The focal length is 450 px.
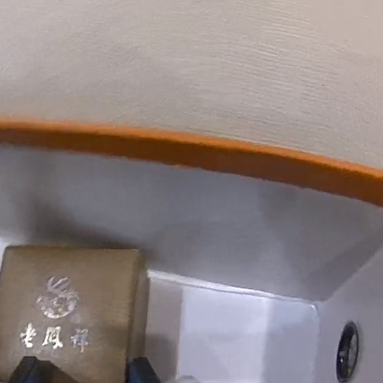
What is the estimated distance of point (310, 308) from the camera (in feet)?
0.693

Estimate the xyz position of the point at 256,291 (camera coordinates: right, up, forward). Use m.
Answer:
(0.032, -0.047, 0.214)

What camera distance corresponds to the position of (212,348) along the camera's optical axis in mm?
201

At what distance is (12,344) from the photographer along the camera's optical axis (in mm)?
155

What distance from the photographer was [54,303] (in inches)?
6.38

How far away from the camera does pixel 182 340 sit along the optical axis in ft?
0.663

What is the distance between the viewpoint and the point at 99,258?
172mm

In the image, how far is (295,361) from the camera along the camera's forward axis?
0.198m

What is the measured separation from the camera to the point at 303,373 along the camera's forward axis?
0.196 meters

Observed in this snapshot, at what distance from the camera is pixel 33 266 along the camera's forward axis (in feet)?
0.558
